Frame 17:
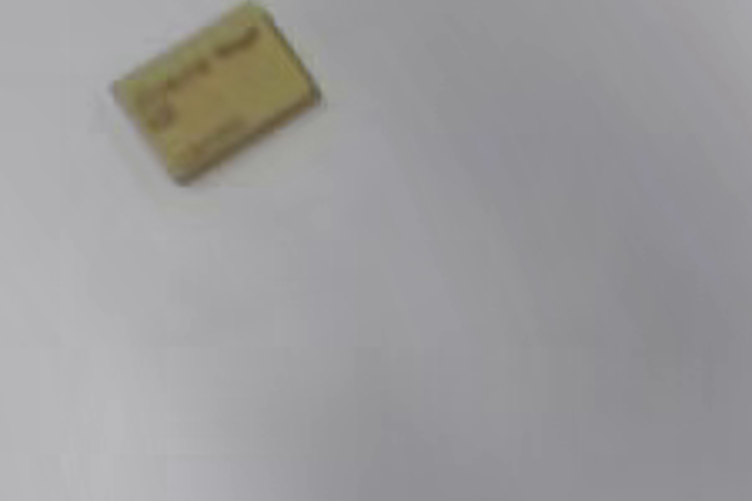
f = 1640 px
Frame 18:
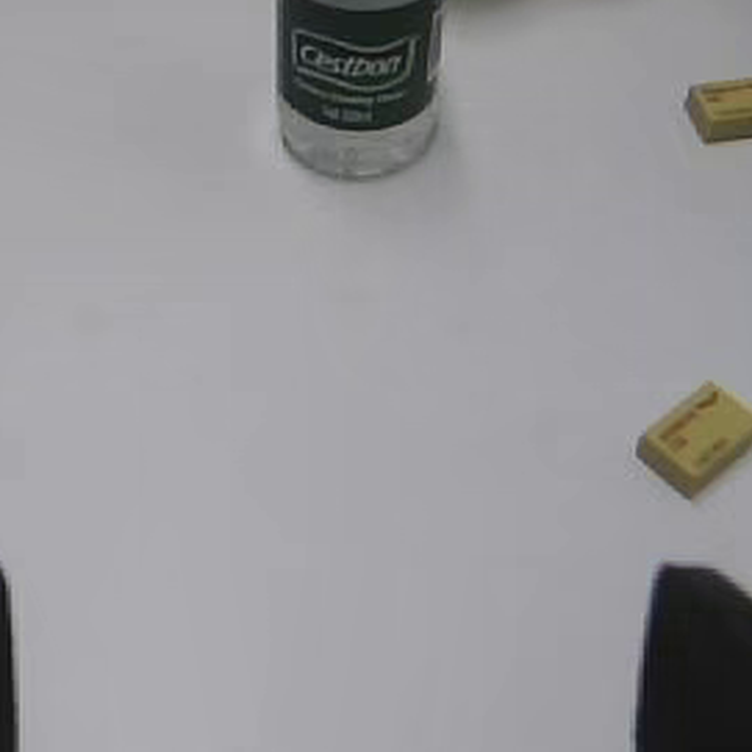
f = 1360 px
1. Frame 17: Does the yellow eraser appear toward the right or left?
left
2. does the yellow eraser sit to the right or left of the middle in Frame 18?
right
